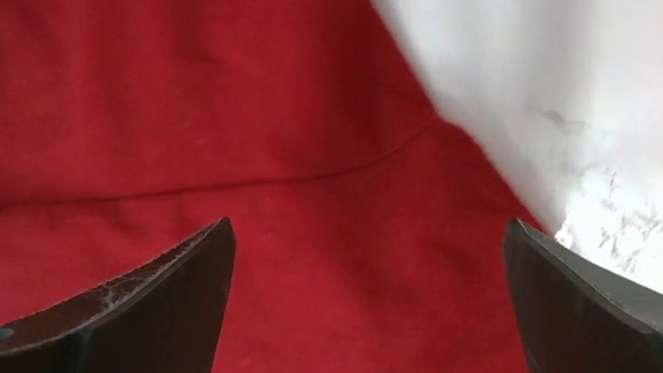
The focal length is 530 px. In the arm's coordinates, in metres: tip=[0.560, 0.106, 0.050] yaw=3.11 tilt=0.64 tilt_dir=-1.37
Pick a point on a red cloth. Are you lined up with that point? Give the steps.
Red cloth: pixel (173, 60)
Where the gripper would land, going straight down: (384, 199)
Offset right in the picture ≈ -0.071 m
Offset up in the picture ≈ 0.047 m
Picture right, in the arm's axes = (cos(yaw), sin(yaw)) = (cos(3.11), sin(3.11)) = (-1.000, 0.032)
Picture up, in the arm's axes = (-sin(yaw), cos(yaw)) = (-0.032, -1.000)
Move = offset right · picture right + offset up · picture up = -0.071 · (-1.000, 0.032) + 0.047 · (-0.032, -1.000) = (0.069, -0.049) m
New position = tip + move = (0.560, 0.106) + (0.069, -0.049) = (0.629, 0.057) m
Distance to move = √(0.069² + (-0.049)²) = 0.085 m
Lined up (within 0.02 m)? 0.085 ≥ 0.02, so no
